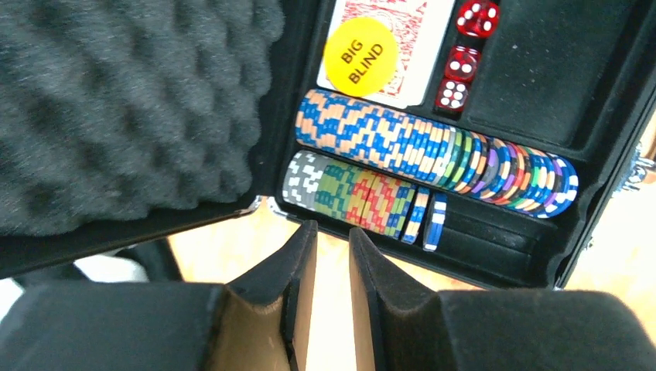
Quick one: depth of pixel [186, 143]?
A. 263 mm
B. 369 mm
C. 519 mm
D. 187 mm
D

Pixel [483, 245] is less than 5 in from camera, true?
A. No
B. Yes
A

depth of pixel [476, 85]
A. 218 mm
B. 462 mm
A

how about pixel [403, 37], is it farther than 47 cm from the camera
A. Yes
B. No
B

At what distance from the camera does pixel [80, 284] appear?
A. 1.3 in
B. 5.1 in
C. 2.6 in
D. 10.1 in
A

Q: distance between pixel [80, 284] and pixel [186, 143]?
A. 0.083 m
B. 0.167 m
B

